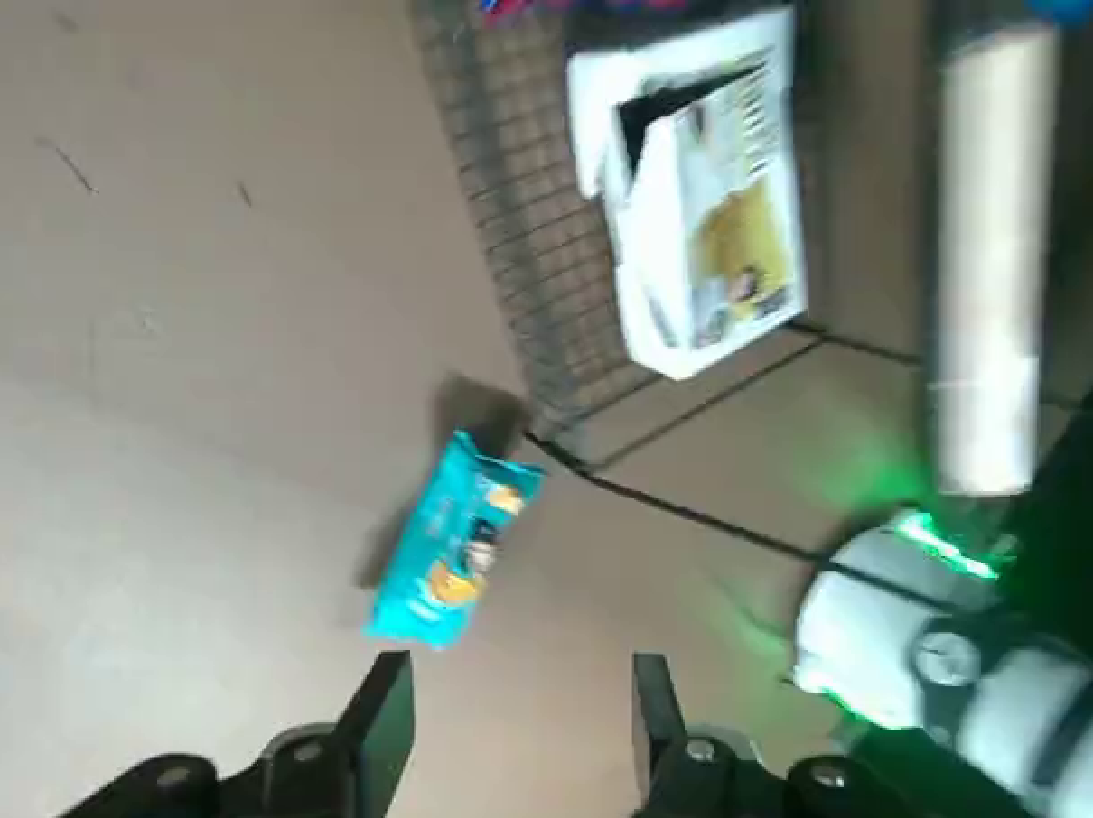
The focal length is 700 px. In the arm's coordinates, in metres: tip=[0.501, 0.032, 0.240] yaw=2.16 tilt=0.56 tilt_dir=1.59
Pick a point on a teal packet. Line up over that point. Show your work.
Teal packet: pixel (476, 495)
Where the gripper would land: (333, 393)
Error right in the picture ~ 0.055 m
Error up in the picture ~ -0.052 m
Picture right, in the arm's axes = (cos(yaw), sin(yaw)) = (cos(2.16), sin(2.16)) = (-0.556, 0.831)
Picture up, in the arm's axes = (-sin(yaw), cos(yaw)) = (-0.831, -0.556)
Move = error right * picture right + error up * picture up = 0.055 * (-0.556, 0.831) + (-0.052) * (-0.831, -0.556) = (0.013, 0.075) m
Goal = tip + move = (0.501, 0.032) + (0.013, 0.075) = (0.514, 0.107) m
Length of the move = sqrt(0.013**2 + 0.075**2) = 0.076 m
Lined up to begin with (within 0.02 m)? 0.076 >= 0.02, so no
